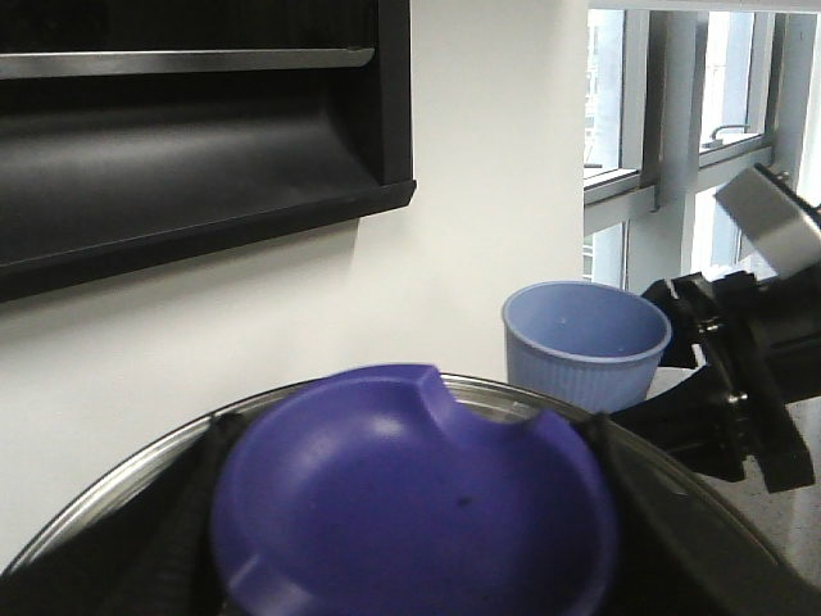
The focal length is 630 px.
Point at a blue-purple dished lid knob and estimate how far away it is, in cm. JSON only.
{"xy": [372, 499], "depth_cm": 8.7}
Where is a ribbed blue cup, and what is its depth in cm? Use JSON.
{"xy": [585, 343], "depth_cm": 35.2}
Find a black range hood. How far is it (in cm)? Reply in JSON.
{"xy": [169, 134], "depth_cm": 43.1}
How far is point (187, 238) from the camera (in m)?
0.409
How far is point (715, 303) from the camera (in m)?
0.321
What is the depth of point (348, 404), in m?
0.096
